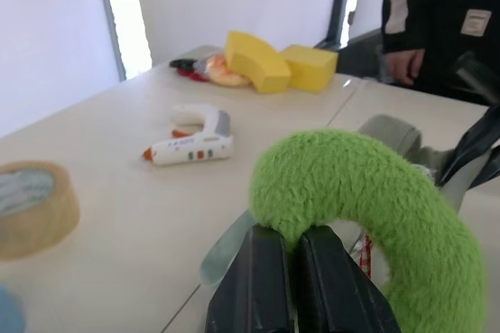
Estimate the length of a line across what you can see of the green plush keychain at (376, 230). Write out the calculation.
Real span ≈ 6.9 cm
Edges: (280, 140), (480, 327)
Span in the image = √((480 - 280)² + (327 - 140)²) = 274 px
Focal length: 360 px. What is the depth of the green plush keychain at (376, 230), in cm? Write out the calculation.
Distance = focal length × real span / span in the image = 360 × 6.9 / 274 = 9.1 cm
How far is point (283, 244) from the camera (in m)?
0.080
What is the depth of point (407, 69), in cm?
83.5
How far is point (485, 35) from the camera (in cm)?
75.0
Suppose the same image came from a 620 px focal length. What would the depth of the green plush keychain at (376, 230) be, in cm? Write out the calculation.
Distance = focal length × real span / span in the image = 620 × 6.9 / 274 = 15.6 cm
